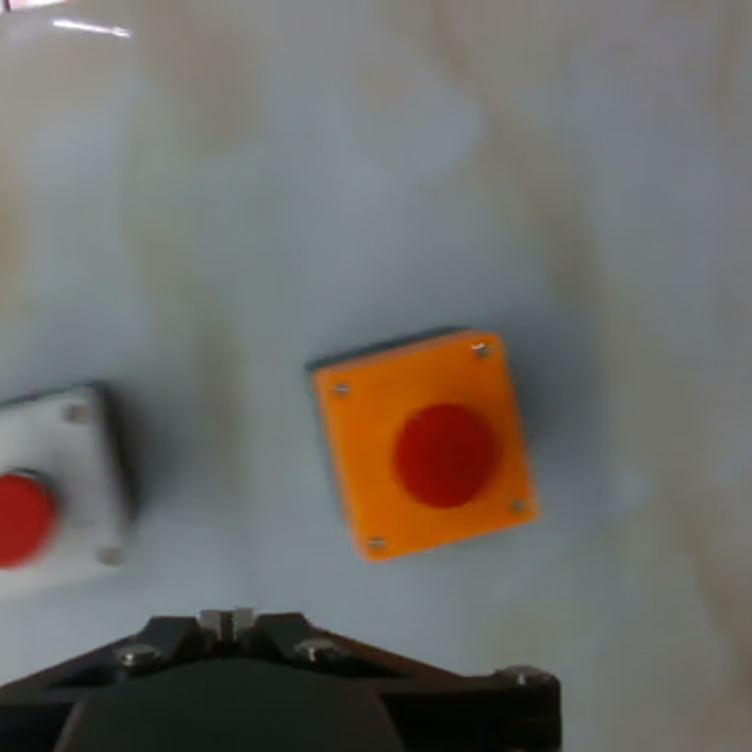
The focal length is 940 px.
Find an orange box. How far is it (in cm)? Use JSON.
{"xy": [416, 395], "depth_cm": 34.6}
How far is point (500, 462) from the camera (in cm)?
35.0
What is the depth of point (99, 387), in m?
0.401
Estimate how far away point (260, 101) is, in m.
0.403
